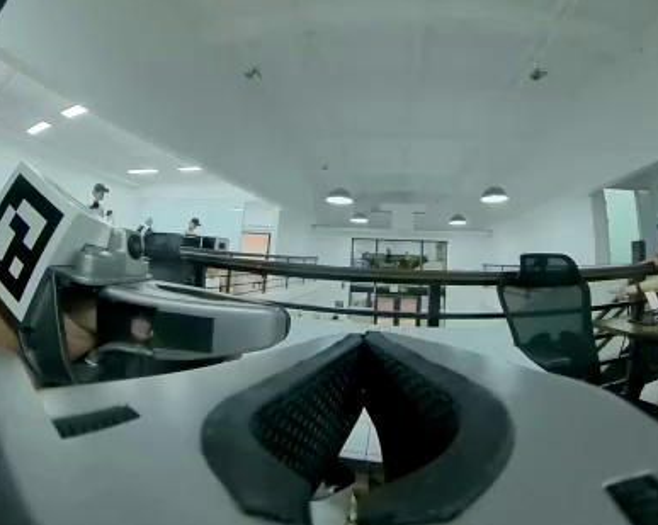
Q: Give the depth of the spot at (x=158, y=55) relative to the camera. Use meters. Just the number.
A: 2.490
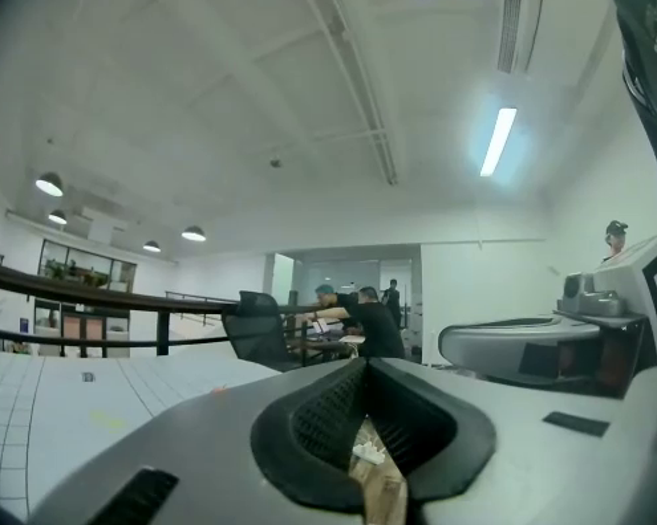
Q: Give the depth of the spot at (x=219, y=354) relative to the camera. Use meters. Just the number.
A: 0.968
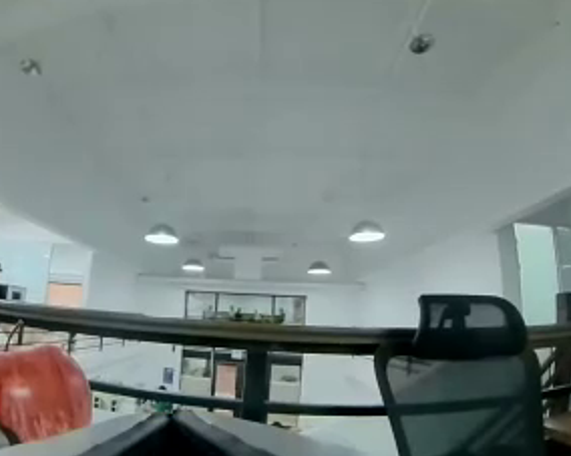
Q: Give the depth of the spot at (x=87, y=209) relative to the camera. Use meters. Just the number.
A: 4.573
